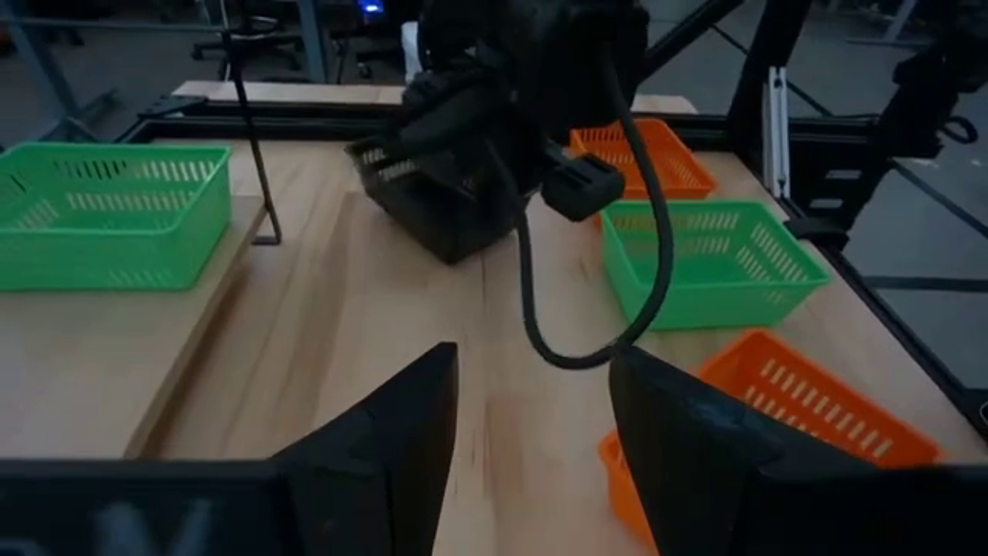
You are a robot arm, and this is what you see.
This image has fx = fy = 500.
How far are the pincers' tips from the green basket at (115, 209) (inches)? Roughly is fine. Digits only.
17
